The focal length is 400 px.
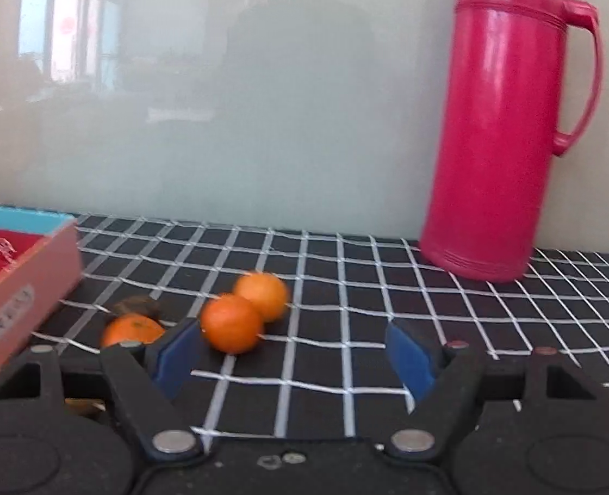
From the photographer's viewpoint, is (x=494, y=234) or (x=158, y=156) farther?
(x=158, y=156)

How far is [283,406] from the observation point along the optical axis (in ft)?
0.746

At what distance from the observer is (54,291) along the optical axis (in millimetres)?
276

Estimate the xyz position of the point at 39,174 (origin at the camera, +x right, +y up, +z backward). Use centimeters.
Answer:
(-38.8, 10.4, -49.5)

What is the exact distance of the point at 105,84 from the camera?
447 millimetres

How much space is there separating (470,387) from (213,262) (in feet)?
1.103

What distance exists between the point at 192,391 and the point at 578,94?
0.565 m

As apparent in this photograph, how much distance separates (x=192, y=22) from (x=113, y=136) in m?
0.180

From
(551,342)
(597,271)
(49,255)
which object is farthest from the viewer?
(597,271)

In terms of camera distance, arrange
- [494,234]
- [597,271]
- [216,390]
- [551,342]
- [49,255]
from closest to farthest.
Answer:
[216,390] → [49,255] → [551,342] → [494,234] → [597,271]

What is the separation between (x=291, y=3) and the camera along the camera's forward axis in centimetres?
40.9

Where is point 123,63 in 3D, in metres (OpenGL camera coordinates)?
(-0.229, 0.231, -0.437)

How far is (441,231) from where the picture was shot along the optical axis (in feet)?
1.376

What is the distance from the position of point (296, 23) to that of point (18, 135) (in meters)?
0.429

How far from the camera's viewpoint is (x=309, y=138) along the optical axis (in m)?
0.472

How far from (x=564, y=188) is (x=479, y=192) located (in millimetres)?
213

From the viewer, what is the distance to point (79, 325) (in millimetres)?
268

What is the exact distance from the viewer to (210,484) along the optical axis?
0.049 meters

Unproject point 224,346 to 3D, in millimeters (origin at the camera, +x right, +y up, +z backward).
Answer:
(-52, -65, -258)

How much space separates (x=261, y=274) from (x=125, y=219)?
0.828 feet

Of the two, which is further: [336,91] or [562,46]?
[336,91]

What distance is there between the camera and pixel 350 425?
217mm

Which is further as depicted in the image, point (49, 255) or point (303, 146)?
point (303, 146)
